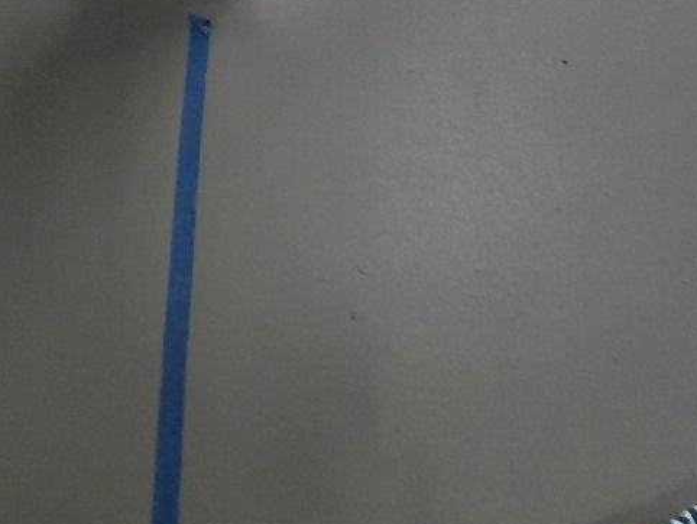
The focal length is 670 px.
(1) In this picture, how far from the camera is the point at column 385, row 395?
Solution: about 27.3 centimeters
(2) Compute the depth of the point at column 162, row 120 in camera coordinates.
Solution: about 31.6 centimeters
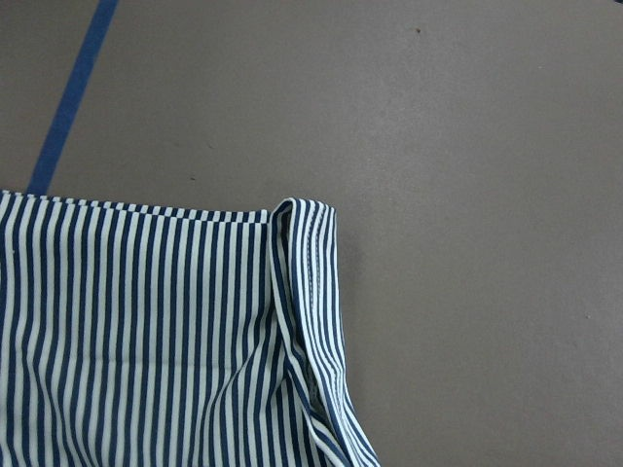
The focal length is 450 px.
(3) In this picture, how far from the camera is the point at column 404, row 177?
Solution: about 27.4 centimeters
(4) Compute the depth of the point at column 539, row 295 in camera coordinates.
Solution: about 27.4 centimeters
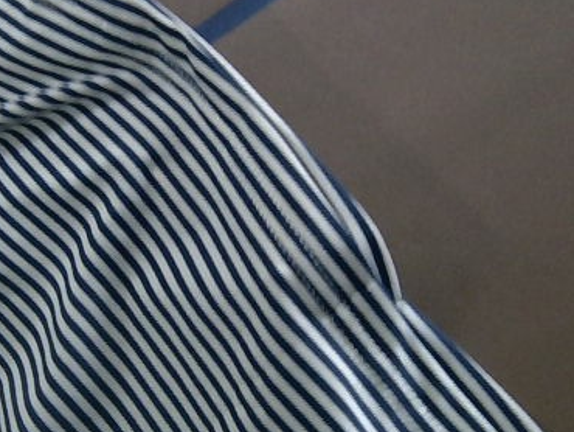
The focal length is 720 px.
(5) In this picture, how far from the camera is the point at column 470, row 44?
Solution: about 26.0 centimeters
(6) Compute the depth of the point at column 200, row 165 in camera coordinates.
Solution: about 26.2 centimeters
